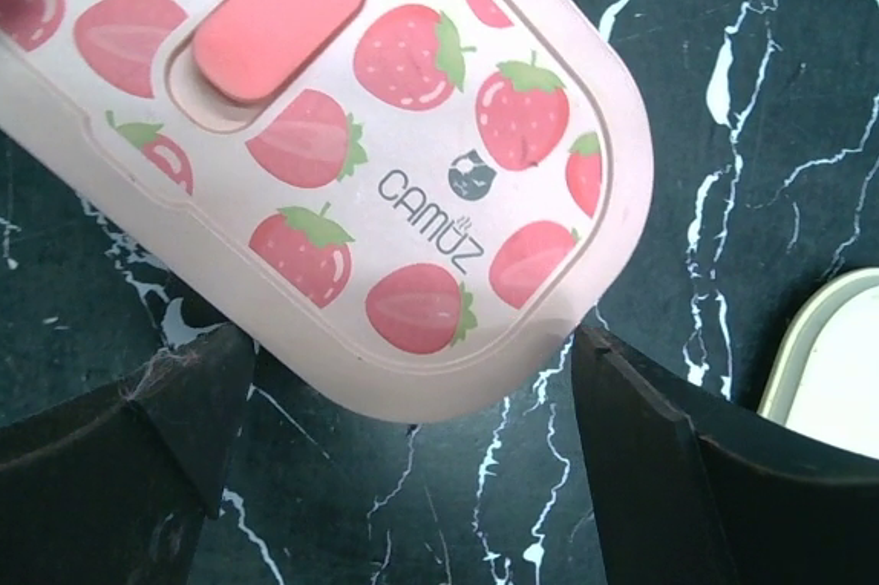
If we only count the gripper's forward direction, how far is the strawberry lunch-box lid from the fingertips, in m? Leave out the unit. 0.032
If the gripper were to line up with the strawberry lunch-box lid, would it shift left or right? left
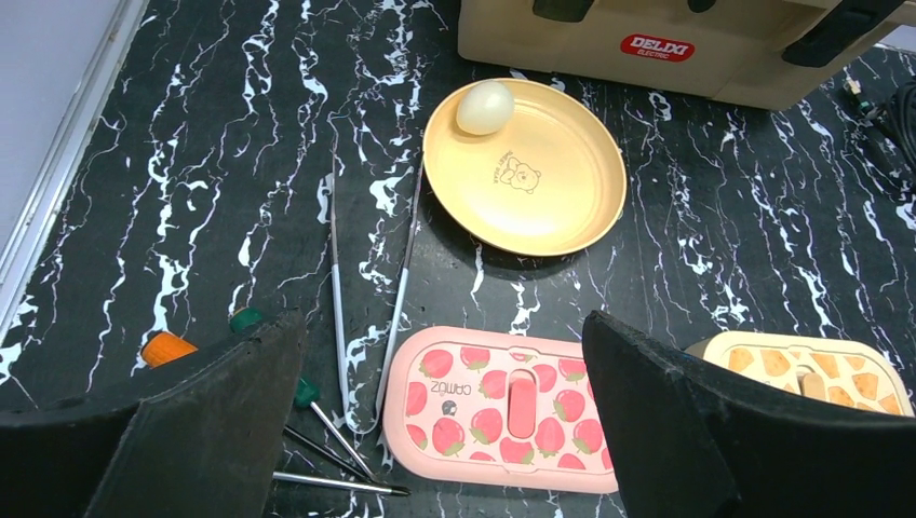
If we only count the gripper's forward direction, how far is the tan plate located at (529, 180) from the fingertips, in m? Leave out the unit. 0.274
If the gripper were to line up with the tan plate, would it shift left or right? right
